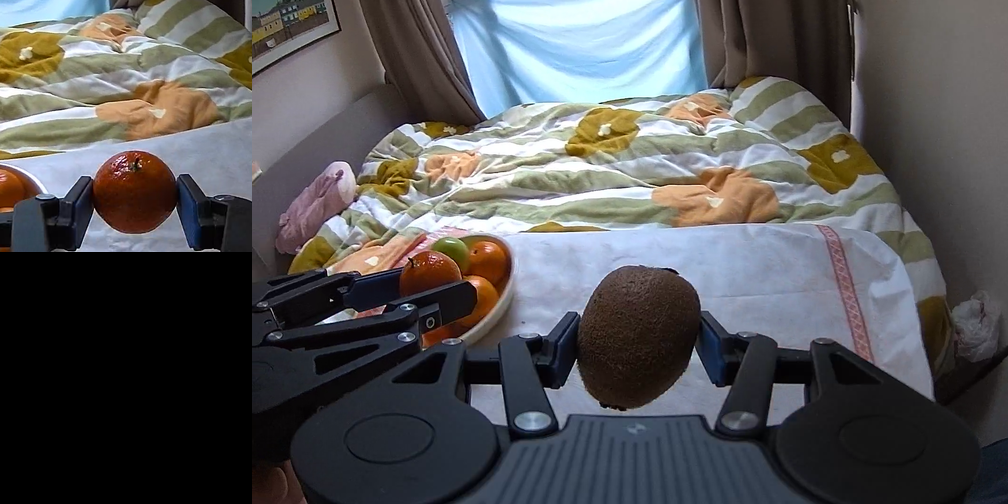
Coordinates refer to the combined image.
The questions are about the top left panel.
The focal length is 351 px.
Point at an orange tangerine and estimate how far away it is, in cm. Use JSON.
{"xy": [135, 191], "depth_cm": 13.4}
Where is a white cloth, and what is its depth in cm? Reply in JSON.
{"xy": [235, 150], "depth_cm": 45.0}
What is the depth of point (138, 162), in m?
0.140
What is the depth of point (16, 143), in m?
0.758
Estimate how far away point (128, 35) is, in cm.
122.0
